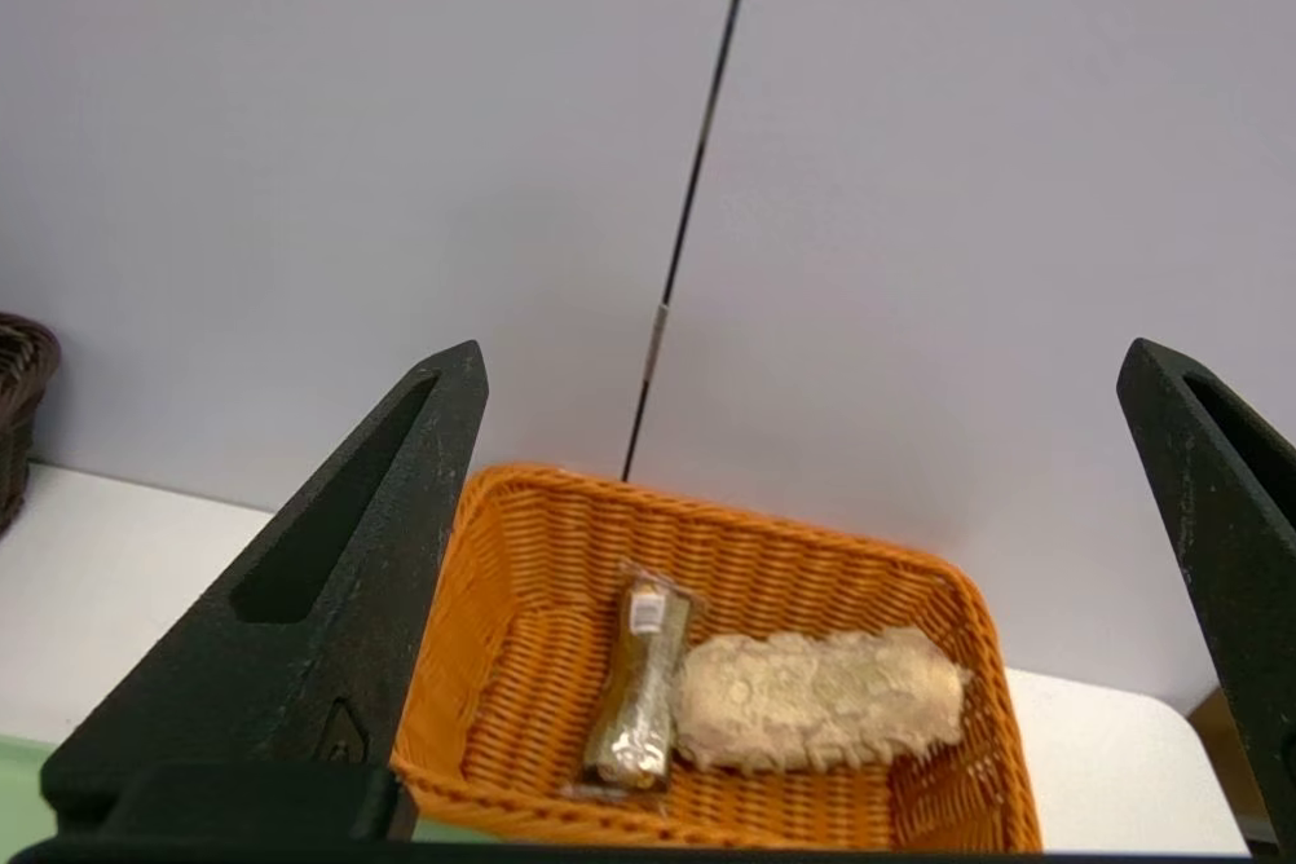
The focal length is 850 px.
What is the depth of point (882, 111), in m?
0.35
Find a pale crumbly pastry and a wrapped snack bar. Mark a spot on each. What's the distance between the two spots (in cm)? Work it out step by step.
Pale crumbly pastry: at (818, 696), depth ≈ 42.2 cm
Wrapped snack bar: at (642, 683), depth ≈ 41.5 cm
Offset across the image ≈ 8.8 cm
Depth offset = 42.2 - 41.5 = 0.7 cm
Distance = √(offset across the image² + depth offset²) = √(8.8² + 0.7²) = 8.8 cm
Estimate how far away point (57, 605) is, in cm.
43.5
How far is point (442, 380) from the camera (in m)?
0.11
